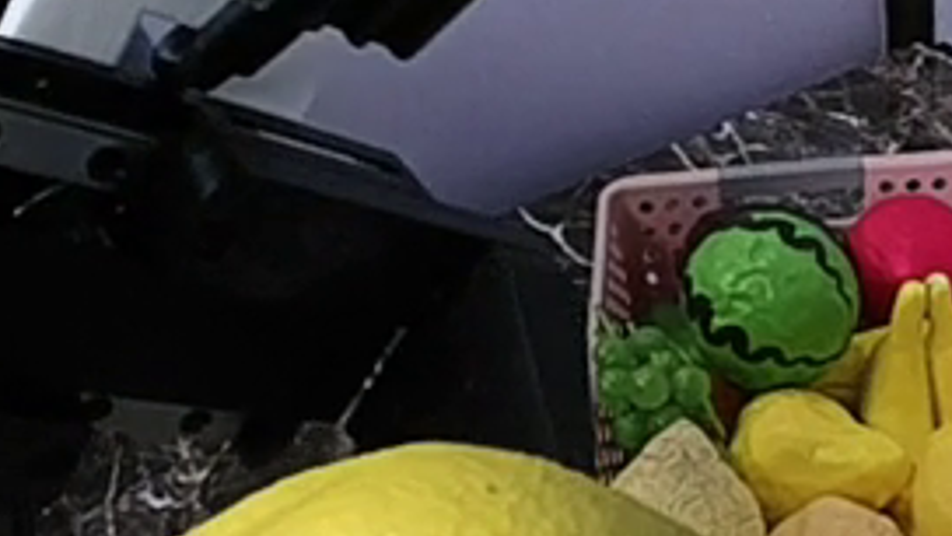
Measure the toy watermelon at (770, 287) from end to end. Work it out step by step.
Actual span ≈ 7.7 cm
Edges: (758, 211), (787, 384)
Span in the image = √((787 − 758)² + (384 − 211)²) = 175 px
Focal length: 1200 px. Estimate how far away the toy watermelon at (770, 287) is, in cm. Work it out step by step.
Depth = focal length × actual span ÷ span in the image = 1200 × 7.7 ÷ 175 = 52.8 cm
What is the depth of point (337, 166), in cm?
18.4
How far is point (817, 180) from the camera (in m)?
0.607
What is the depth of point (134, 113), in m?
0.168
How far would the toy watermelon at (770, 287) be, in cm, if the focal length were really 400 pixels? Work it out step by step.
Depth = focal length × actual span ÷ span in the image = 400 × 7.7 ÷ 175 = 17.6 cm
